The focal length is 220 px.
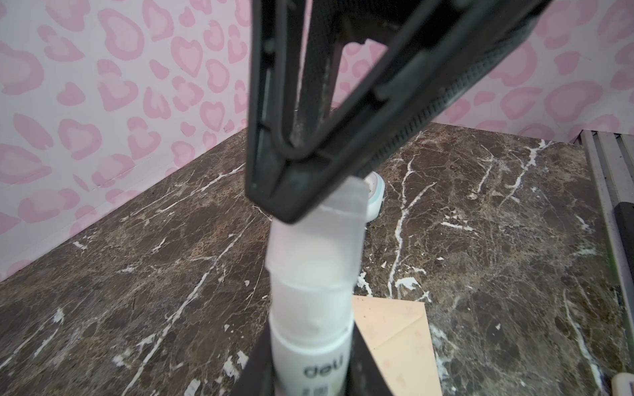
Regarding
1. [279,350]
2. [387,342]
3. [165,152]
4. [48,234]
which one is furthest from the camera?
[165,152]

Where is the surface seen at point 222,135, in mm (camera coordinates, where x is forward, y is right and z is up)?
(622, -265, 164)

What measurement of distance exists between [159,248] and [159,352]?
0.155 metres

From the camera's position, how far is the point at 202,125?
1.860 feet

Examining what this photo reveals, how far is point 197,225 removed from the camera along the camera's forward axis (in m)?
0.376

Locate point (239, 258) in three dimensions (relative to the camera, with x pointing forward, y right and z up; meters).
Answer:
(0.318, -0.111, -0.081)

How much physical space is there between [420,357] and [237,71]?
68.4 cm

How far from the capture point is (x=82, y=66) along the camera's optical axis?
370 millimetres

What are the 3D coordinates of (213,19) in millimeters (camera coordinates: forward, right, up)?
(522, -246, 395)

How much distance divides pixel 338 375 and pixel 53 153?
1.846 feet

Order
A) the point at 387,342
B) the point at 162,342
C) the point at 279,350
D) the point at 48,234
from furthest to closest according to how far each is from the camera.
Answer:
the point at 48,234 > the point at 162,342 > the point at 387,342 > the point at 279,350

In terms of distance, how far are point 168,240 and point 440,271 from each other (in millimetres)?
399

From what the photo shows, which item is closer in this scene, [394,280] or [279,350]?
[279,350]

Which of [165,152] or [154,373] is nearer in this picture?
[154,373]

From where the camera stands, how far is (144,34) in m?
0.426

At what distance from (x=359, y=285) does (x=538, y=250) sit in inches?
8.81

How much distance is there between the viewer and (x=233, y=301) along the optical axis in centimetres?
27.5

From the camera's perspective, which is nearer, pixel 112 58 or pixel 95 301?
pixel 95 301

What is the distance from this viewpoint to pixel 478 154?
1.421 ft

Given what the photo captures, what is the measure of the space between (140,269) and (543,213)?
58.2 centimetres

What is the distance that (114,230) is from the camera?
389 millimetres

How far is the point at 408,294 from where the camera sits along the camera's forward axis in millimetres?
261

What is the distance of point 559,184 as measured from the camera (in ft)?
1.178
